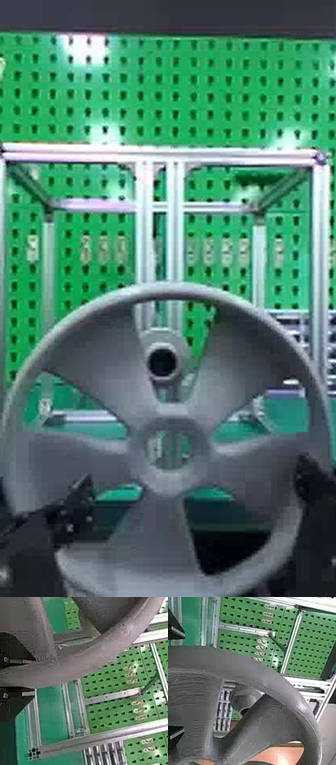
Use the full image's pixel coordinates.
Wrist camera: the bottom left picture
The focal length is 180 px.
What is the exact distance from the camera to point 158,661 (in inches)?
29.14

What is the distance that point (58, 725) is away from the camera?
0.597 m

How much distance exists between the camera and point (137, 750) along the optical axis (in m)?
1.075

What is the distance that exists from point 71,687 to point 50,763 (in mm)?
621

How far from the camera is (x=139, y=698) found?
1.160 m

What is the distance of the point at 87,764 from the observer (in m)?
0.953

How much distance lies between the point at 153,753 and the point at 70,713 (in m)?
0.662

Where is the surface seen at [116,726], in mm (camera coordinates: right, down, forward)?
(211, 299, 1132)

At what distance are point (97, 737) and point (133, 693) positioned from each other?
2.815 feet

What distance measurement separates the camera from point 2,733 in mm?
315

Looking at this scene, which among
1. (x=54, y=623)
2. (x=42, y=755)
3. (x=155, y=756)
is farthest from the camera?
(x=155, y=756)

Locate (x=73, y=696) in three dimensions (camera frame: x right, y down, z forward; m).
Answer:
(-0.059, 0.091, 1.033)

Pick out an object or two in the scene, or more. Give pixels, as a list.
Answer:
- wheel [95,661]

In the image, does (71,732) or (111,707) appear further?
(111,707)

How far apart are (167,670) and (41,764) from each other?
3.538 ft

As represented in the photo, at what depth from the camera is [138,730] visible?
1.069 ft

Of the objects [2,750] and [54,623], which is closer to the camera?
[2,750]

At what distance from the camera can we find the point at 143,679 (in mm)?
1192
